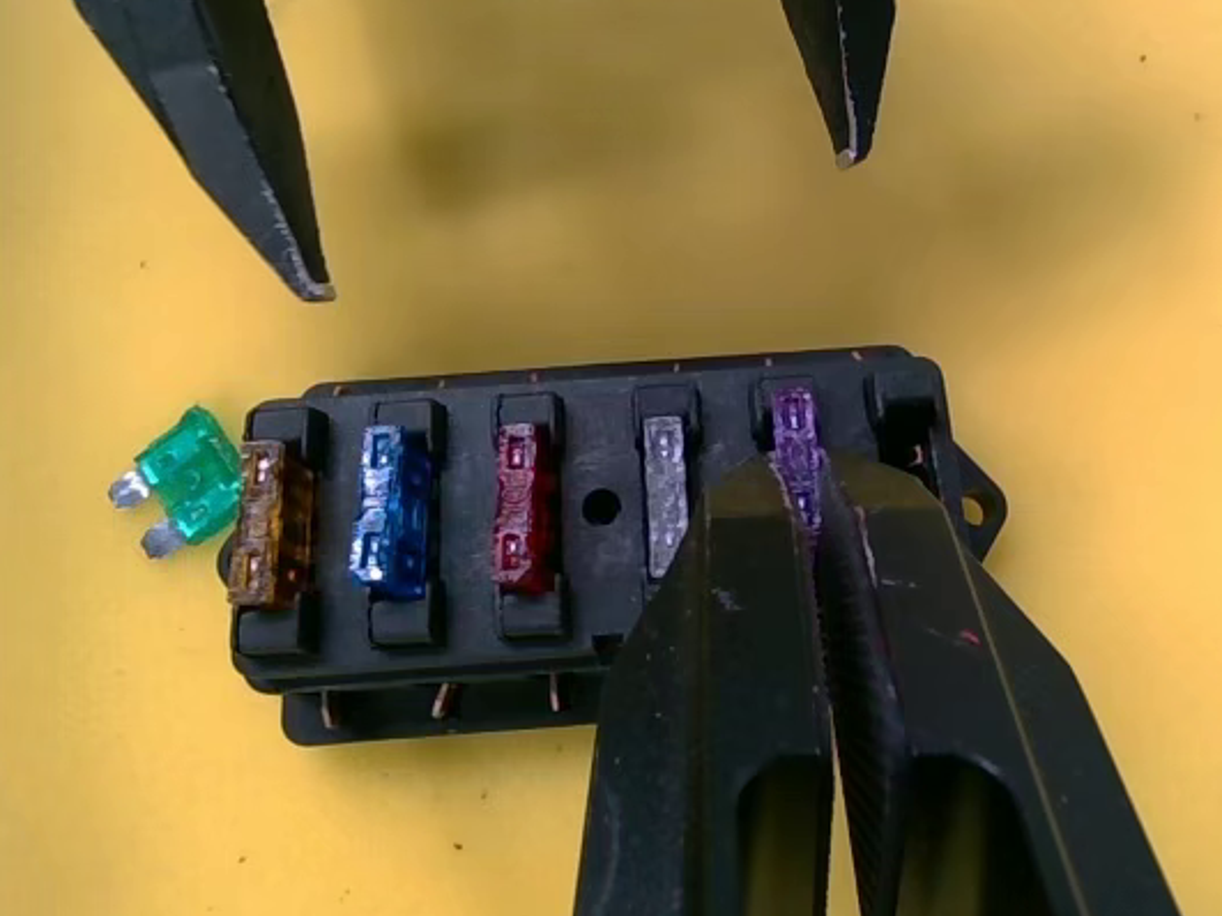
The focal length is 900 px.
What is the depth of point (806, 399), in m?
0.110
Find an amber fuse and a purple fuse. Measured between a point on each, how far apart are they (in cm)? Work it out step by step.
Amber fuse: at (263, 523), depth ≈ 10.2 cm
Purple fuse: at (788, 431), depth ≈ 10.8 cm
Offset in the image plane ≈ 6.1 cm
Depth offset = 10.8 − 10.2 = 0.6 cm
Distance = √(offset in the image plane² + depth offset²) = √(6.1² + 0.6²) = 6.1 cm
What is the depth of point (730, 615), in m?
0.067
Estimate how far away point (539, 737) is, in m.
0.125
